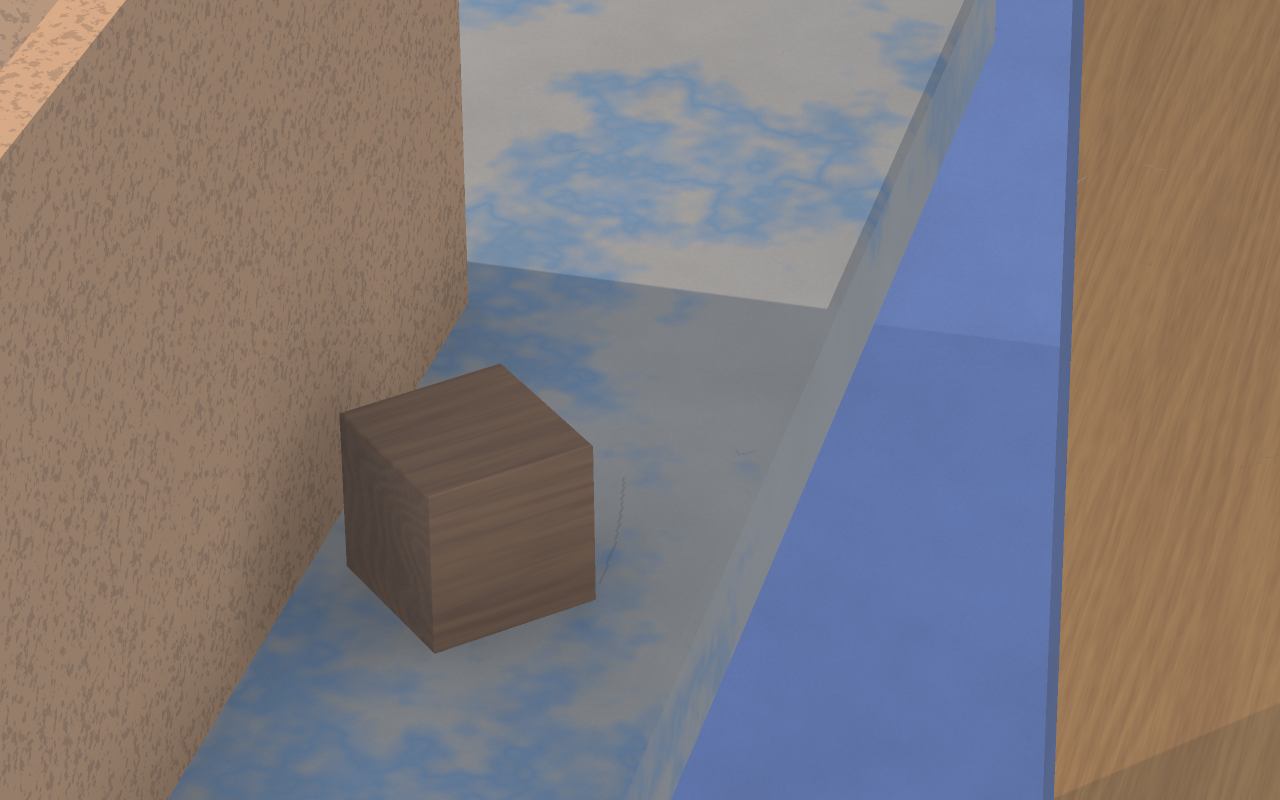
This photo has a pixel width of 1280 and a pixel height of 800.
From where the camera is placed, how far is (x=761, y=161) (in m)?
1.217

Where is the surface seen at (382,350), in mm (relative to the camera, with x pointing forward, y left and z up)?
(1102, 55, 11)

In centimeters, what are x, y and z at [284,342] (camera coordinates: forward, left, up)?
(103.4, 7.1, 1.2)

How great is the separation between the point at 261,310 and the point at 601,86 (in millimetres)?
248

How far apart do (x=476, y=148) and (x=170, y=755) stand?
26.4cm

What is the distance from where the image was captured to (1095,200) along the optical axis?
267.3 cm

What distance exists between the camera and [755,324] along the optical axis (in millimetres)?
1153

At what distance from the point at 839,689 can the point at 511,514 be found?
49.5 centimetres

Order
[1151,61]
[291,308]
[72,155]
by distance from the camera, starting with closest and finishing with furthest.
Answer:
[72,155] → [291,308] → [1151,61]

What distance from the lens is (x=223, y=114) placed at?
979 millimetres

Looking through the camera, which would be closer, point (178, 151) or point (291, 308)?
point (178, 151)

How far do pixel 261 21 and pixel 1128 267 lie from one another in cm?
165.1

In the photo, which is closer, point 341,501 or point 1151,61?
point 341,501

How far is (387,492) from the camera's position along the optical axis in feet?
3.413

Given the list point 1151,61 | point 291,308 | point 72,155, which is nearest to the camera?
point 72,155

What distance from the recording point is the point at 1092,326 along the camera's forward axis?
8.412ft

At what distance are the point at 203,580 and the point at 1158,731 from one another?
4.282ft

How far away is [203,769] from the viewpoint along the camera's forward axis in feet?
3.312

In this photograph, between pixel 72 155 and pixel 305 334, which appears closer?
pixel 72 155

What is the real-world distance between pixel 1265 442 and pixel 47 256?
63.94 inches

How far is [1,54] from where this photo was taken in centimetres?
114.8

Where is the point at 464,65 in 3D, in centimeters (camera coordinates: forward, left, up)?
(126.0, 4.3, 8.2)

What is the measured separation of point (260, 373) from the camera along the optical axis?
1.022 metres
